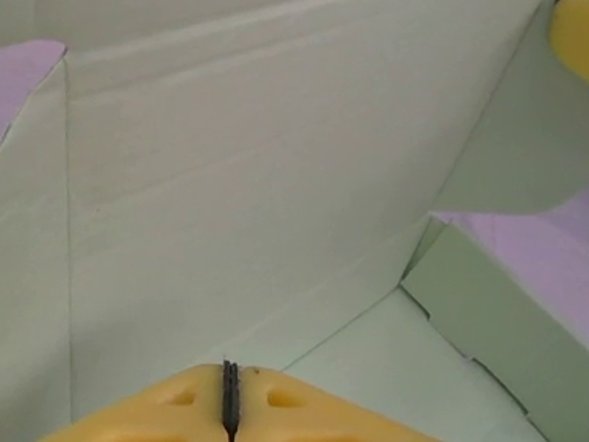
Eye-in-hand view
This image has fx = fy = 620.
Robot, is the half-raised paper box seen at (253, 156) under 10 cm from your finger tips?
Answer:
yes
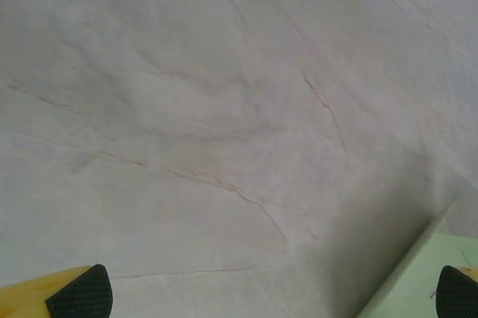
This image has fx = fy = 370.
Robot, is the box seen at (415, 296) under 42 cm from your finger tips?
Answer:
yes
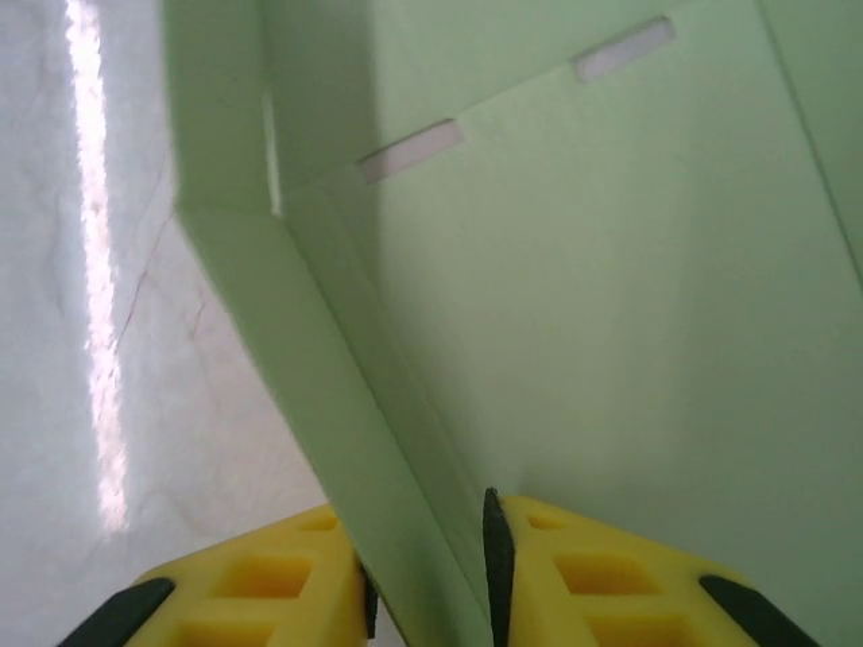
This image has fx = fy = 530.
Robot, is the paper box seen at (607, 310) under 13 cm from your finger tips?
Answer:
yes
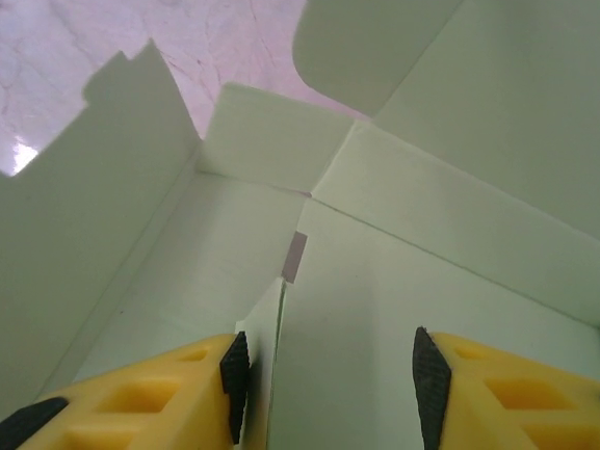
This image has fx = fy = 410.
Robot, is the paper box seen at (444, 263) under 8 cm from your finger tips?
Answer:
no
